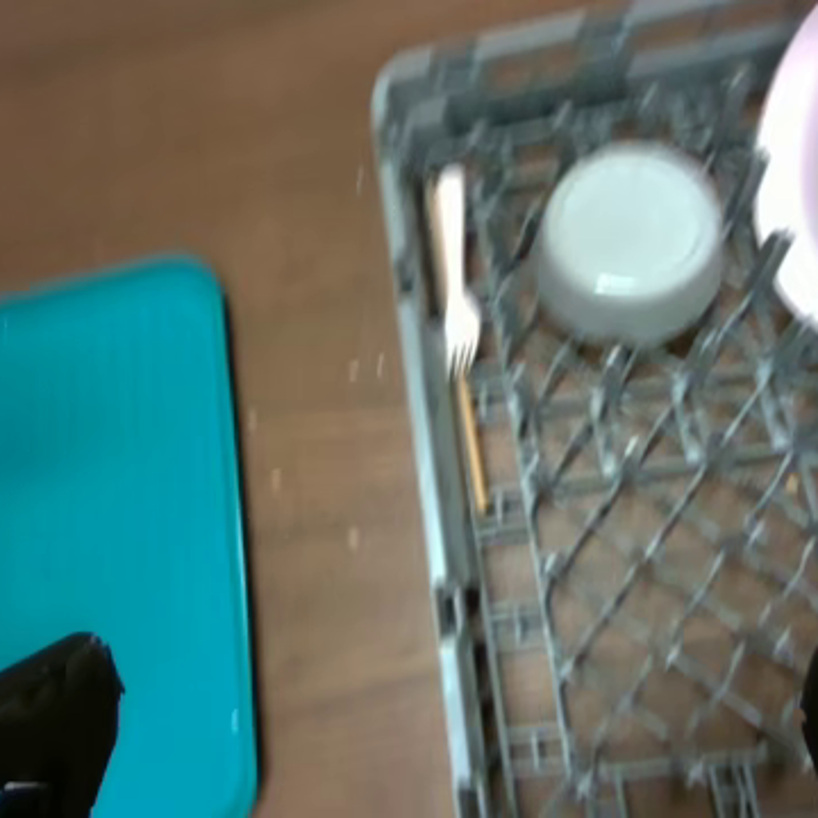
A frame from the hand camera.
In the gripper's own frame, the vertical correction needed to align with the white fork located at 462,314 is 0.075 m down.
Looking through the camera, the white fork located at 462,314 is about 0.482 m away.
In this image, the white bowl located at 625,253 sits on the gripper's right.
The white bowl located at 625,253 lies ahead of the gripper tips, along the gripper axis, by 0.339 m.
